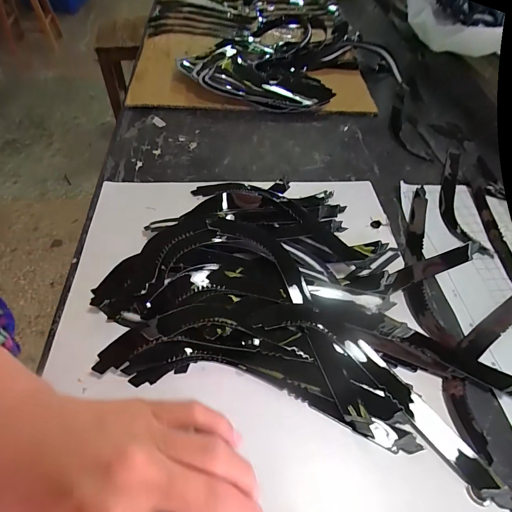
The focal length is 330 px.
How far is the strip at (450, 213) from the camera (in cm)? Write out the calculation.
Endpoints: (449, 149), (484, 255)
Real size ≈ 13.7 cm
Size in the image = √((484 − 449)² + (255 − 149)²) = 112 px
Distance = focal length × real size / size in the image = 330 × 13.7 / 112 = 40.4 cm
